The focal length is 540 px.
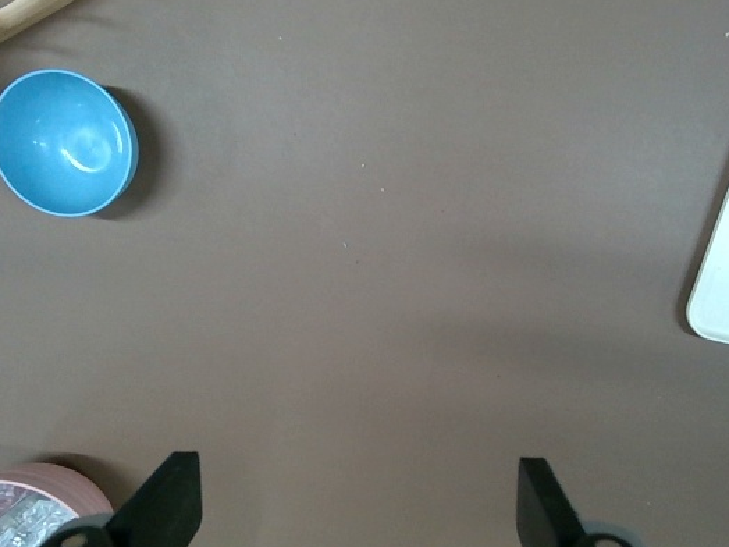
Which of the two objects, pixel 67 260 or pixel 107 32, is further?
pixel 67 260

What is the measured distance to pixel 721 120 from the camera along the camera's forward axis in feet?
1.769

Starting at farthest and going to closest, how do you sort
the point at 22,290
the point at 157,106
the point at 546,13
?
the point at 22,290 > the point at 157,106 > the point at 546,13

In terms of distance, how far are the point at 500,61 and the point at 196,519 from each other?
1.692 ft

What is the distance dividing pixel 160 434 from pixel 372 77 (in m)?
0.463

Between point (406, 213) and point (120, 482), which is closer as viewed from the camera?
point (406, 213)

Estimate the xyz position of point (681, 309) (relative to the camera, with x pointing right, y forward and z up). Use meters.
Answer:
(0.351, 0.576, -0.040)

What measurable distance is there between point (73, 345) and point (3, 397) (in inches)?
4.19

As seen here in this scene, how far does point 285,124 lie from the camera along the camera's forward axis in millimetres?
562

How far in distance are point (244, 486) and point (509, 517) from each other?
0.318m

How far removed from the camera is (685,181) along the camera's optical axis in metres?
0.552

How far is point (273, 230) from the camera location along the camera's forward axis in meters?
0.582

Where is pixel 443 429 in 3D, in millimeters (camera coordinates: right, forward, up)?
(91, 614, -180)

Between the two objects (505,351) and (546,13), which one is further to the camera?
(505,351)

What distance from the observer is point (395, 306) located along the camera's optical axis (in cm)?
59.1

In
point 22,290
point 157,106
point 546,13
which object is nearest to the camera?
point 546,13

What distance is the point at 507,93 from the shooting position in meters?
0.546

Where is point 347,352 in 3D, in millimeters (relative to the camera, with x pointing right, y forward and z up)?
(-19, 603, -89)

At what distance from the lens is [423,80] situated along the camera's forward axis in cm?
54.8

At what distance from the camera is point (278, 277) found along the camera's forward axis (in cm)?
59.1

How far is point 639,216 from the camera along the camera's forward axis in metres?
0.561

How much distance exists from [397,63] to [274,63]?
0.405ft

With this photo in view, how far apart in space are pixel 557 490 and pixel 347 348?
481 millimetres
